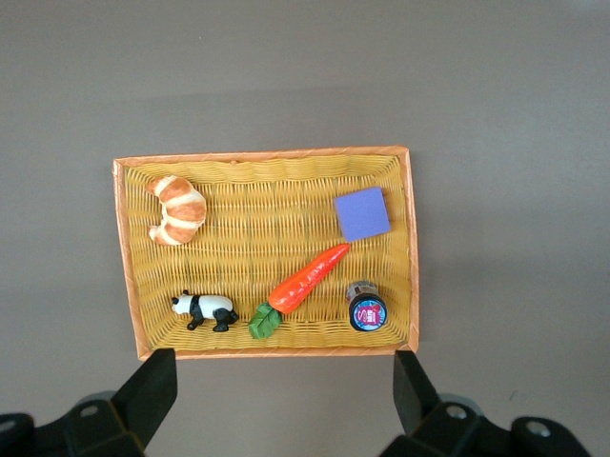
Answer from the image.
Query: To be centred horizontally in the shot, must the croissant move to the right or to the left?
Result: Right
Query: Is the basket located at (272, 221) too wide for the fingers, given they open to 60 centimetres? (yes/no)
Result: No
Query: How do I get the basket located at (272, 221) to the location of the croissant located at (183, 204)? Answer in camera directions: left/right, up/down, forward/back. Roughly is fine.
Result: 12 centimetres left, 2 centimetres up and 5 centimetres back
